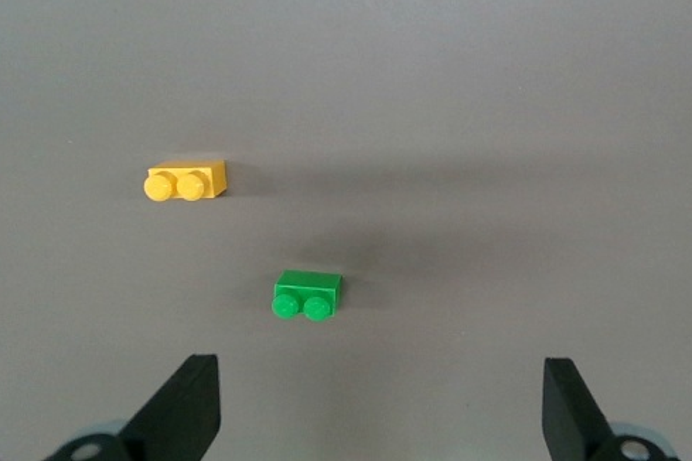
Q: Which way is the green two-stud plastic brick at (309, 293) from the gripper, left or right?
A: left
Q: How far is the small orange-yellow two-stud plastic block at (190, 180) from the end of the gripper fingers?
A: 41.5 cm
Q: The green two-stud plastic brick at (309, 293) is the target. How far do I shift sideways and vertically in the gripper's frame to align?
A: left: 10.2 cm; down: 10.5 cm
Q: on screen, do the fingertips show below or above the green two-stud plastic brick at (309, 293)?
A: below
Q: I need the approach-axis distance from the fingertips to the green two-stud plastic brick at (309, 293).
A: 38.3 cm
